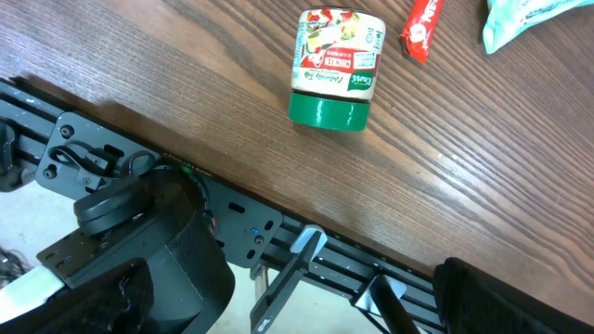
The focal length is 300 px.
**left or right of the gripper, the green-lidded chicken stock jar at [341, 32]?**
Right.

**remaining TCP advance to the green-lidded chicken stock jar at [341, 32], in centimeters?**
15.6 cm.

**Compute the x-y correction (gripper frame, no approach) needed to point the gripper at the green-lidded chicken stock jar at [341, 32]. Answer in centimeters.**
Right by 3.0 cm, up by 6.4 cm.

